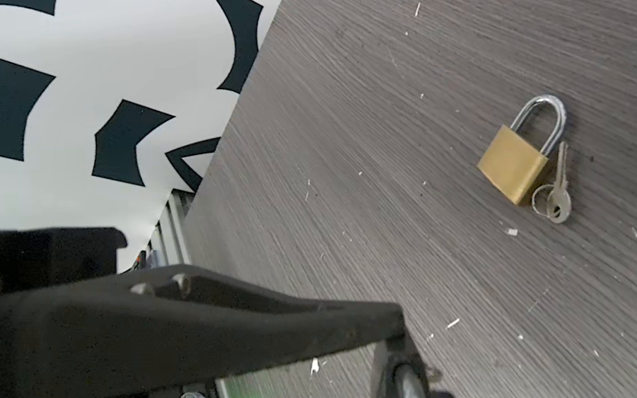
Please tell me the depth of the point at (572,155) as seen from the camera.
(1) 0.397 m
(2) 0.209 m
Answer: (2)
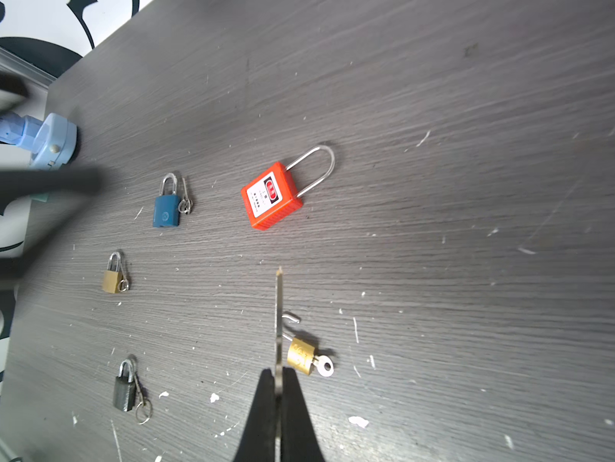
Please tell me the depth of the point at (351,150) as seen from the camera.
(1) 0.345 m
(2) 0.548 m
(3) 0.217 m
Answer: (3)
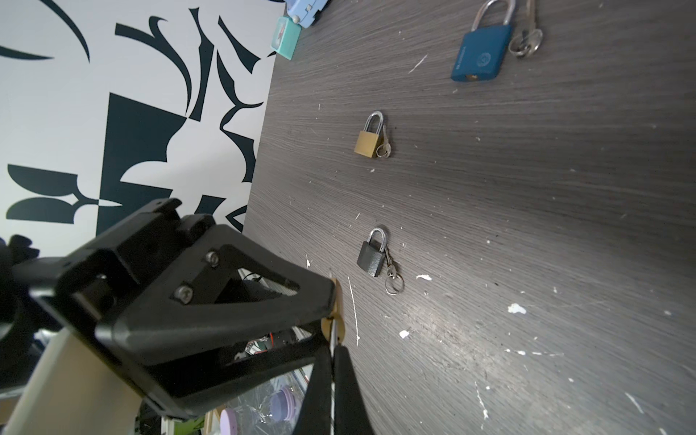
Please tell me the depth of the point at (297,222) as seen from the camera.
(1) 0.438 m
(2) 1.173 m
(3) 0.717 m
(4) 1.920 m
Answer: (1)
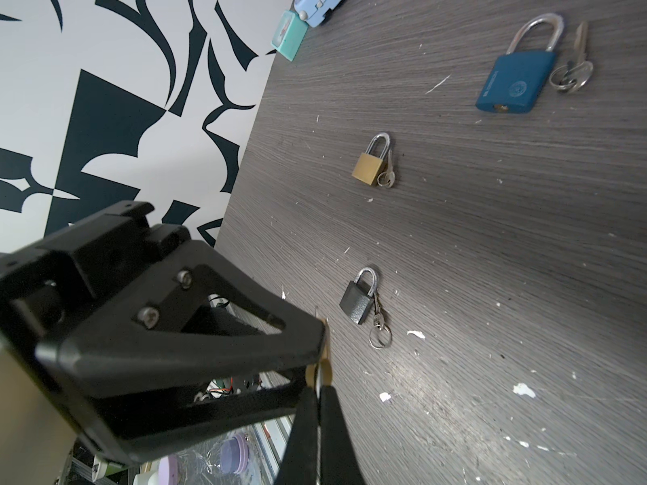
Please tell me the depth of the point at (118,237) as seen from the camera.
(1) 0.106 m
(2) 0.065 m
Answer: (1)
